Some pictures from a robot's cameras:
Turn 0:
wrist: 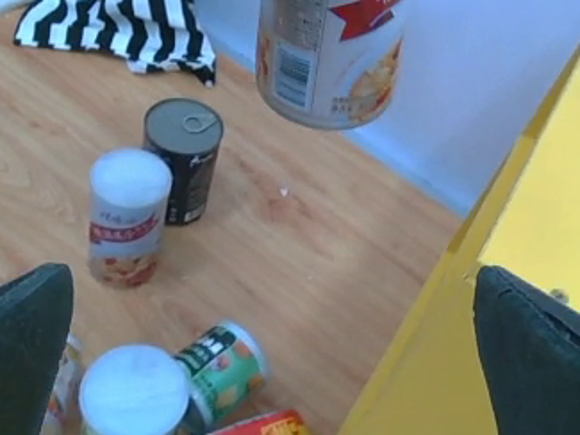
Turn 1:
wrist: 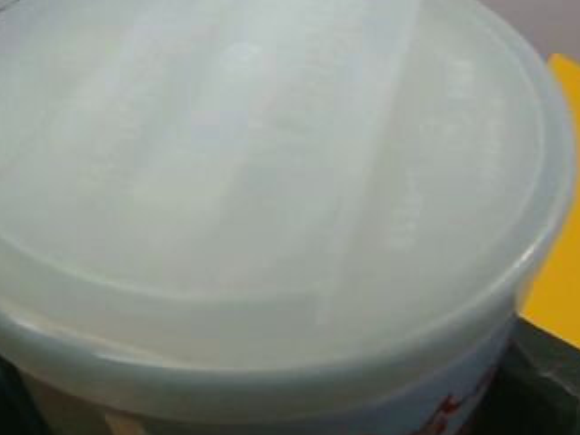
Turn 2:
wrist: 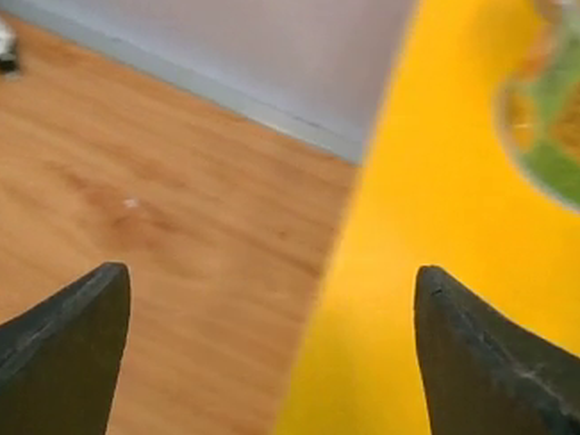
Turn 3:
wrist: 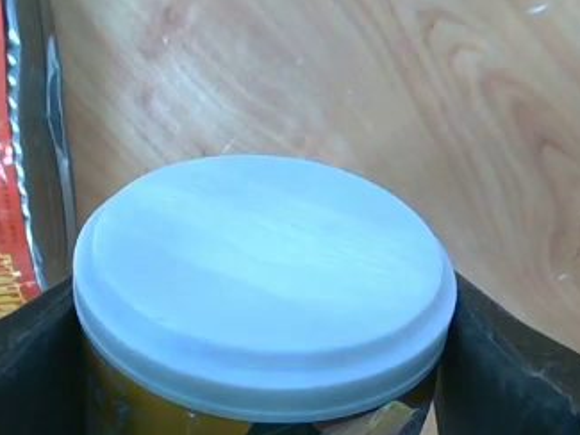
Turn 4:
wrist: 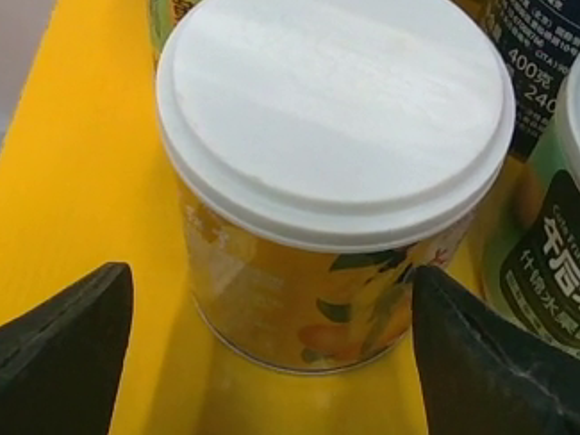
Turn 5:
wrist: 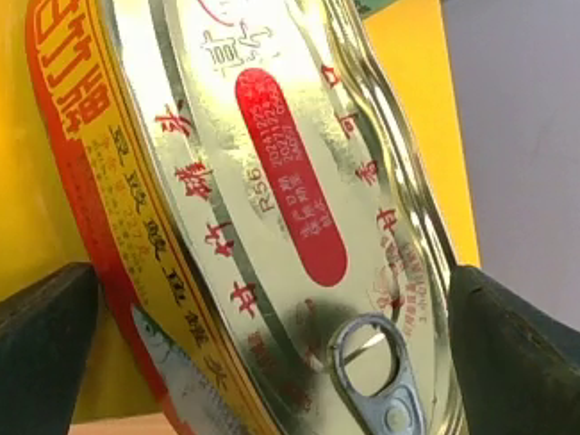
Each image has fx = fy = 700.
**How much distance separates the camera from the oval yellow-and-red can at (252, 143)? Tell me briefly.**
Approximately 14.2 cm.

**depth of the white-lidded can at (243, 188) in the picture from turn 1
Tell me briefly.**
Around 5.9 cm.

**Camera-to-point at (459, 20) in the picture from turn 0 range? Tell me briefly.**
Roughly 72.3 cm.

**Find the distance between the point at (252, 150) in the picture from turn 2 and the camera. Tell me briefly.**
65.5 cm from the camera.

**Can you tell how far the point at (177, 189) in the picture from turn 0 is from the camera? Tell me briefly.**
Depth: 66.5 cm.

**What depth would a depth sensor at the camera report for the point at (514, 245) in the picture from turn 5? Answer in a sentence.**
That's 59.3 cm.

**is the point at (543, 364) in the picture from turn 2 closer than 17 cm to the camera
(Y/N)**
Y

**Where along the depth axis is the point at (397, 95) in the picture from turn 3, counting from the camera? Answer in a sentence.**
The depth is 30.0 cm.

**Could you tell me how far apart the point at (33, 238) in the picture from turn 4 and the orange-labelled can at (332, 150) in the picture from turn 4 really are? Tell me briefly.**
Just about 10.7 cm.

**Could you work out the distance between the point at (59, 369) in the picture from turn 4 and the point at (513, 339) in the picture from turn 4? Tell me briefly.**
Around 6.8 cm, point to point.

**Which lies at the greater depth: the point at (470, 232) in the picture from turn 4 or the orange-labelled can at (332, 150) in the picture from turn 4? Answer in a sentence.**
The point at (470, 232) in the picture from turn 4 is the farther one.

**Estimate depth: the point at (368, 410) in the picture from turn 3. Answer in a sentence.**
It's roughly 10.3 cm from the lens.

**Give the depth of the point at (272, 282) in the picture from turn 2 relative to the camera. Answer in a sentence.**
It's roughly 59.3 cm from the lens.

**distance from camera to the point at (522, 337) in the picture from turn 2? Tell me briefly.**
Estimated at 10.3 cm.

